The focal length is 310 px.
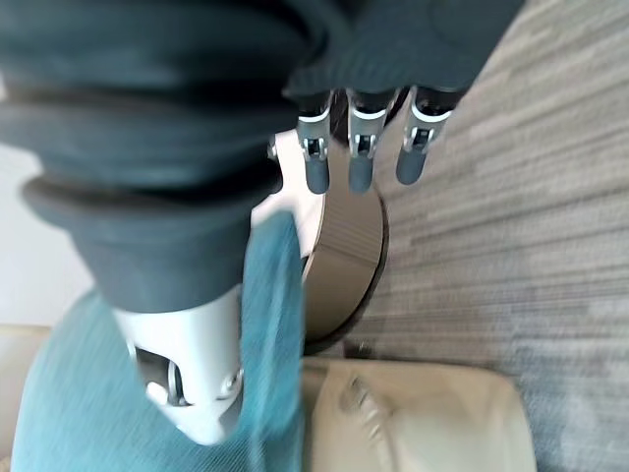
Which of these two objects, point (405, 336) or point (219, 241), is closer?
point (219, 241)

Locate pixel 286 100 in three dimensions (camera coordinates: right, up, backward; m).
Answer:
(-0.002, 0.029, -0.059)

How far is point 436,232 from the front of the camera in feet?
2.506

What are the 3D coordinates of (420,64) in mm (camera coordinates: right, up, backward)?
(27, 42, -69)

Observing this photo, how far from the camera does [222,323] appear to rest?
81 millimetres

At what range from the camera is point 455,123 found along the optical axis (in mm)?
802

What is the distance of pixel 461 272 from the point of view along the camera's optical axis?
0.701 m

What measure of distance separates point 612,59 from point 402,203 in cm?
49.0

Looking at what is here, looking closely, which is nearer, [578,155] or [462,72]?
[462,72]

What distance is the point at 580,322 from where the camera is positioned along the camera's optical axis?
54.3 cm

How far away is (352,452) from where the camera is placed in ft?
0.758

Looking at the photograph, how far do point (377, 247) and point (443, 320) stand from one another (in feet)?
0.779

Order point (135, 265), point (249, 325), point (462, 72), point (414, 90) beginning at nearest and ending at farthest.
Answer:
1. point (135, 265)
2. point (462, 72)
3. point (414, 90)
4. point (249, 325)

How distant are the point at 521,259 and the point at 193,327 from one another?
2.389 ft

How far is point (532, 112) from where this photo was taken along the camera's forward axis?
67.9 cm

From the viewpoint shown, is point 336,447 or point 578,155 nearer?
point 336,447

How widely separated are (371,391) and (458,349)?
1.647 ft

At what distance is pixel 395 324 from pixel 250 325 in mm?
664

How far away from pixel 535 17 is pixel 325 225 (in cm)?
70.2

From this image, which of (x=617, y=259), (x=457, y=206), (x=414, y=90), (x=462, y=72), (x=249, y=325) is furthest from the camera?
(x=457, y=206)

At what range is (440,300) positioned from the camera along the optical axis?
2.355 ft

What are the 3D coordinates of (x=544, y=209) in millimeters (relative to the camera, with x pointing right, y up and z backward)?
(489, 85, -620)

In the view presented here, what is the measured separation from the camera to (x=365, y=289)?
0.810 m
